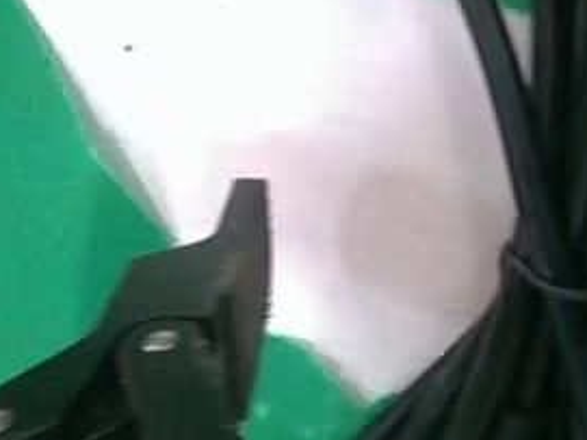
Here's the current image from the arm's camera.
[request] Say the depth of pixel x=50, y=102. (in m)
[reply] 0.248 m
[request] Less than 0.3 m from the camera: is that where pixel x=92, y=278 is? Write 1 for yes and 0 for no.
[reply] 1
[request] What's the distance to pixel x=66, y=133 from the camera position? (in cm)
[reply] 24.8 cm
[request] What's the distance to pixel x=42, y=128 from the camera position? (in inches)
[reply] 9.8 in
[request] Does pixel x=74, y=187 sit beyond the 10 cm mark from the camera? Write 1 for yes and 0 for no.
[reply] 1
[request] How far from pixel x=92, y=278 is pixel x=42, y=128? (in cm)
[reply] 4.2 cm
